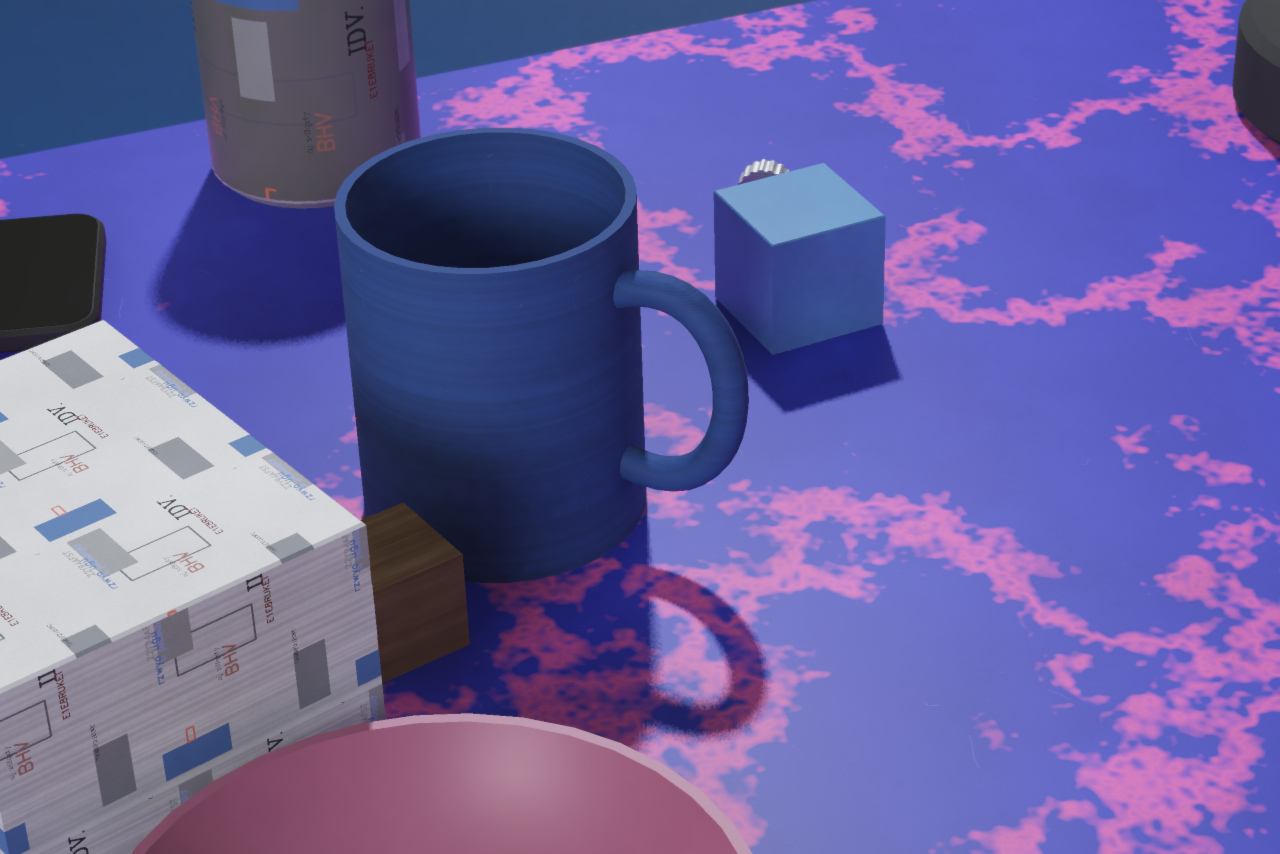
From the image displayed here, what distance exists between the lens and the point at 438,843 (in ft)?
2.20

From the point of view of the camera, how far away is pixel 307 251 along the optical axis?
3.084 feet

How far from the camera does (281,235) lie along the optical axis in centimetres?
95.0

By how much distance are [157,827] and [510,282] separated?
173mm

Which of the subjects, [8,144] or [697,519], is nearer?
[697,519]

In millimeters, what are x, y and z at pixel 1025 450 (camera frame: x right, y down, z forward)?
(114, 7, 829)

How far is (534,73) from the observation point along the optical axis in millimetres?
1047

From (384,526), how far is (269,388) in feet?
0.43

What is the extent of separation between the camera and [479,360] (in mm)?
741

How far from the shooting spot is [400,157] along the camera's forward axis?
786 mm

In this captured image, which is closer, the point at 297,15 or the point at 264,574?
the point at 264,574

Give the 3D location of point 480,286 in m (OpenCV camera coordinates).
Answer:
(-0.041, -0.037, 0.729)

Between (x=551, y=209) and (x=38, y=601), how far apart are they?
0.719ft

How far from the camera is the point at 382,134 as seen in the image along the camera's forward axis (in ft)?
3.14

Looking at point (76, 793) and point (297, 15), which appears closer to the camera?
point (76, 793)

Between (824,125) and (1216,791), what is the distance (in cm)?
37.3

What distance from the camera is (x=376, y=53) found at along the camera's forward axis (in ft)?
3.09
